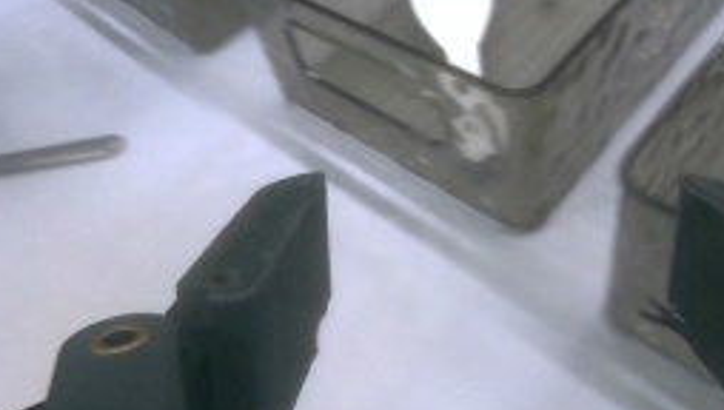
So how far away from us is the point at (x=437, y=41) in this picture?
=> 293mm.
Find which of the point at (x=169, y=109) and the point at (x=4, y=343) lies farther from the camera.
=> The point at (x=169, y=109).
Camera-to-point at (x=183, y=49) range?
=> 356mm.
Please report the distance between the lens and the point at (x=29, y=95).
=> 357mm.
What's the range from the camera to the point at (x=232, y=263)?
=> 75mm.
What is the direct line distance between the point at (x=471, y=169) and the point at (x=29, y=95)?
=> 259mm.
The point at (x=471, y=169) — depth?
=> 225mm.
